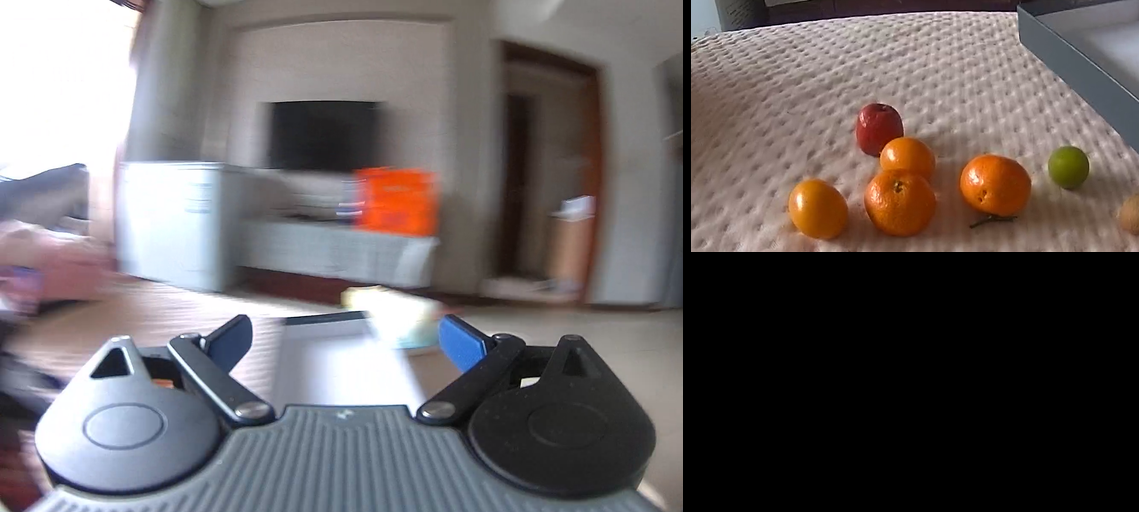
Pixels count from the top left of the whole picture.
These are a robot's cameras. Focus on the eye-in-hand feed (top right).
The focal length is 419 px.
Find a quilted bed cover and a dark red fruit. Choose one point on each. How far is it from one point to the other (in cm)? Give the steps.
Quilted bed cover: pixel (715, 146), depth ≈ 31.4 cm
Dark red fruit: pixel (879, 128), depth ≈ 27.8 cm
Difference across the image ≈ 14.3 cm
Depth difference = 31.4 - 27.8 = 3.6 cm
Straight-line distance = √(difference across the image² + depth difference²) = √(14.3² + 3.6²) = 14.7 cm
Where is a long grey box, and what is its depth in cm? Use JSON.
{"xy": [1128, 91], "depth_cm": 26.2}
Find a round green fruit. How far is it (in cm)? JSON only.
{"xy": [1068, 168], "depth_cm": 24.4}
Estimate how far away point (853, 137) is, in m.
0.312
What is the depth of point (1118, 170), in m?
0.268
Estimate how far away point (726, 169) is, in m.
0.287
